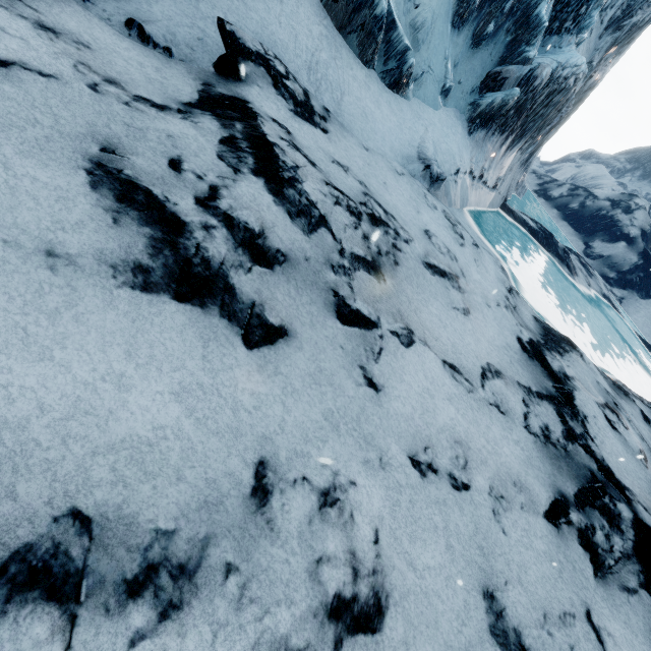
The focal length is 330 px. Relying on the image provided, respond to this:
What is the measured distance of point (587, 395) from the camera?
7.70m

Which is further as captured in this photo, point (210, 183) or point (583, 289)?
point (583, 289)

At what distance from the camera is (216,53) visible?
240 inches

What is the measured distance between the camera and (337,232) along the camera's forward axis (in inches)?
200

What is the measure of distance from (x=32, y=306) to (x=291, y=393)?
7.68ft

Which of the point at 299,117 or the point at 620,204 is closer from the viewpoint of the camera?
the point at 299,117

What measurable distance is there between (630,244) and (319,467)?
42.5 m

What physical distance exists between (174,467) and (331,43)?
34.8 feet

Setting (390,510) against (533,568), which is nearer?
(390,510)

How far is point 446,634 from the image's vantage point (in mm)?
3135

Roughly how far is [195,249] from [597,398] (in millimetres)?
9575

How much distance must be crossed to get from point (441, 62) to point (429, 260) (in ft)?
30.8

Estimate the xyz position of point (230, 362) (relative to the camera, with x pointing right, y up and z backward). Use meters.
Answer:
(-0.97, -0.38, -3.31)

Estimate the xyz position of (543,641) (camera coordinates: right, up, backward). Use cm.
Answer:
(239, -346, -357)

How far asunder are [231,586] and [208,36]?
27.2ft

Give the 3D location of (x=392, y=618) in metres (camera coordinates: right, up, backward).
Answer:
(0.59, -2.60, -2.88)

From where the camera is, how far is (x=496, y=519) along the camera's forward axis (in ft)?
13.7

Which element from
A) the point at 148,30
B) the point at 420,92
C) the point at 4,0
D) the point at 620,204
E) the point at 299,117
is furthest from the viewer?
the point at 620,204

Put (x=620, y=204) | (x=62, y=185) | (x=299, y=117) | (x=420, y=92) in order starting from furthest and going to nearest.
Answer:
(x=620, y=204) > (x=420, y=92) > (x=299, y=117) > (x=62, y=185)

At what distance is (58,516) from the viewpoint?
2.02 m

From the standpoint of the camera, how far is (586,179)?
194 feet

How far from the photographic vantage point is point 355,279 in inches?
193

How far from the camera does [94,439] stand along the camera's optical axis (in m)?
2.37
